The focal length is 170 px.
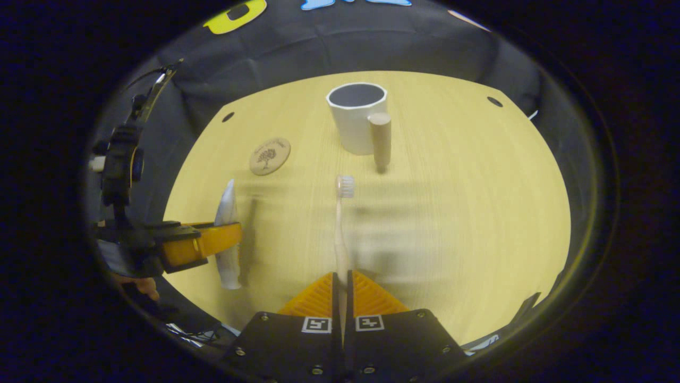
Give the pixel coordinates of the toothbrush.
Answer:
(341, 255)

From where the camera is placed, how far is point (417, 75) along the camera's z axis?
345mm

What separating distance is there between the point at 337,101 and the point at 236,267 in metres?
0.30

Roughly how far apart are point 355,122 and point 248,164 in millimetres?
239

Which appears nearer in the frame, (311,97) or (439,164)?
(439,164)

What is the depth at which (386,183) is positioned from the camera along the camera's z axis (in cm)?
23.0

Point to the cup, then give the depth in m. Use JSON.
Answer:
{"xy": [357, 125], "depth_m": 0.195}

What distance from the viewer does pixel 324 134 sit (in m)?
0.30

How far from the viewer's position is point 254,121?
0.38 metres

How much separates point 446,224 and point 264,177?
301 millimetres

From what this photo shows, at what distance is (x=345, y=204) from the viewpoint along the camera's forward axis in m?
0.23

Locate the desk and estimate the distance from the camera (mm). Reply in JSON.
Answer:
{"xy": [451, 223], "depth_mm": 185}

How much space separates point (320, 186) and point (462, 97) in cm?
42.5

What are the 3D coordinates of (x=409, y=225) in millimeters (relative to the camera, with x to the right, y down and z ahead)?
(85, 42, 199)

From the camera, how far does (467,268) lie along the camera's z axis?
0.506 ft

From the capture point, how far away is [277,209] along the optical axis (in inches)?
9.93

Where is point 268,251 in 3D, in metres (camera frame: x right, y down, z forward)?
(-0.107, 0.093, 0.226)

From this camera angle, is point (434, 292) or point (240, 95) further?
point (240, 95)

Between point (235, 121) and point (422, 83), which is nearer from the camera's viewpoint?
point (422, 83)

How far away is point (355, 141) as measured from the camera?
0.23 metres
